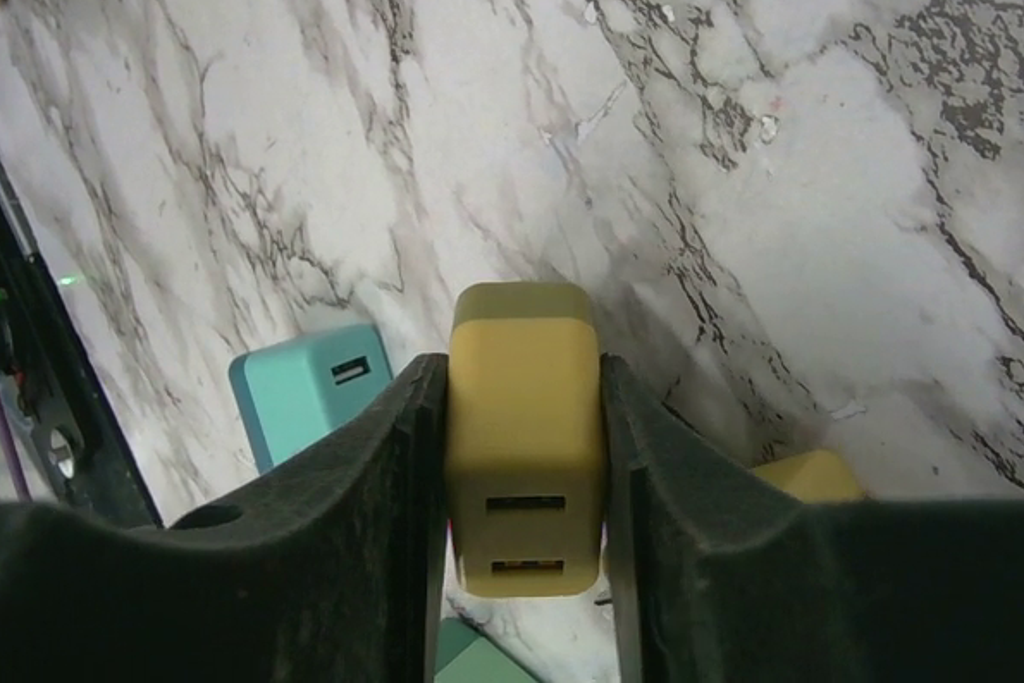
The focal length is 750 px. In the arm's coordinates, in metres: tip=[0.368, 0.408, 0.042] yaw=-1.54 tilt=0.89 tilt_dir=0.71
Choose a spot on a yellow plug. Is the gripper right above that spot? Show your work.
Yellow plug: at (525, 429)
Going straight down, the gripper lands at: (593, 340)
Offset right in the picture ≈ 0.017 m (measured in the arm's xy plane; from this camera angle, the point appears left of the landing spot)
Offset up in the picture ≈ -0.001 m
Picture right, in the arm's axes = (cos(yaw), sin(yaw)) = (cos(-1.54), sin(-1.54)) = (0.031, -1.000)
Picture up, in the arm's axes = (-sin(yaw), cos(yaw)) = (1.000, 0.031)
Move = offset right * picture right + offset up * picture up = 0.017 * (0.031, -1.000) + (-0.001) * (1.000, 0.031) = (0.000, -0.017) m
Goal = tip + move = (0.368, 0.408) + (0.000, -0.017) = (0.368, 0.391) m
Distance to move = sqrt(0.000^2 + (-0.017)^2) = 0.017 m
Lined up (within 0.02 m)? 0.017 < 0.02, so yes
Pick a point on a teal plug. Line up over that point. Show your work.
Teal plug: at (308, 381)
Going straight down, the gripper lands at: (593, 340)
Offset right in the picture ≈ -0.077 m
Offset up in the picture ≈ -0.020 m
Picture right, in the arm's axes = (cos(yaw), sin(yaw)) = (cos(-1.54), sin(-1.54)) = (0.031, -1.000)
Picture up, in the arm's axes = (-sin(yaw), cos(yaw)) = (1.000, 0.031)
Move = offset right * picture right + offset up * picture up = -0.077 * (0.031, -1.000) + (-0.020) * (1.000, 0.031) = (-0.022, 0.076) m
Goal = tip + move = (0.368, 0.408) + (-0.022, 0.076) = (0.346, 0.484) m
Distance to move = sqrt((-0.022)^2 + 0.076^2) = 0.079 m
Lined up before the move (within 0.02 m)? 0.079 >= 0.02, so no
